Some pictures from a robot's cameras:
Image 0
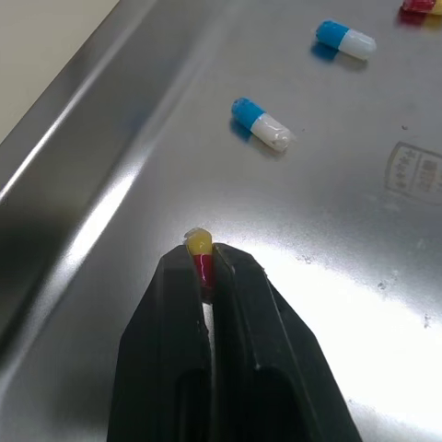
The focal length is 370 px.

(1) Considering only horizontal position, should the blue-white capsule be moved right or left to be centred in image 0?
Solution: left
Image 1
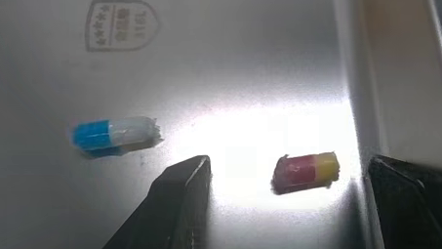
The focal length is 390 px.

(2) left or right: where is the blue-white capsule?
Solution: left
